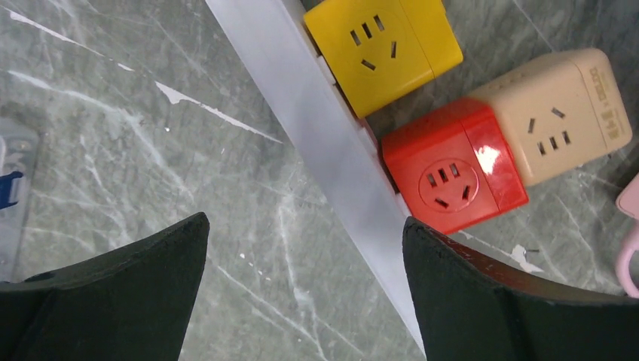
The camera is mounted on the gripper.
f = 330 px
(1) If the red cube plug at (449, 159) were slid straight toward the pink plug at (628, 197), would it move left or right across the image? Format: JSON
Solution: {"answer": "right"}
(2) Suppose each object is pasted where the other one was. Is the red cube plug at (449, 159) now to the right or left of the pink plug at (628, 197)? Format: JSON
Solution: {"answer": "right"}
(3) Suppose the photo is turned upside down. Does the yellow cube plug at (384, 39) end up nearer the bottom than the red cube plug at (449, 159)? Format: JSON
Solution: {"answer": "yes"}
